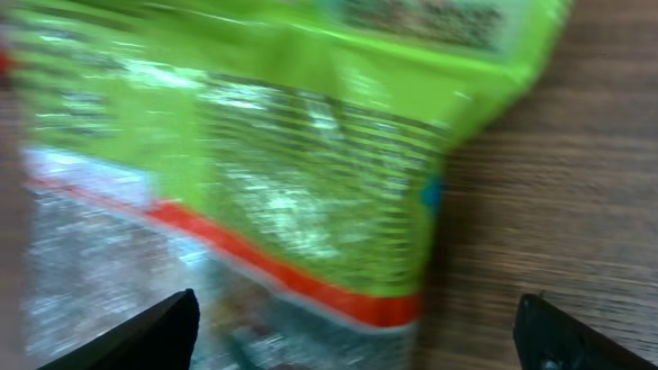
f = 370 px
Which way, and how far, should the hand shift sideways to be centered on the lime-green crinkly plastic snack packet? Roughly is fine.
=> 24 mm left
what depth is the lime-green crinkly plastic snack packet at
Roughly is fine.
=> about 88 mm
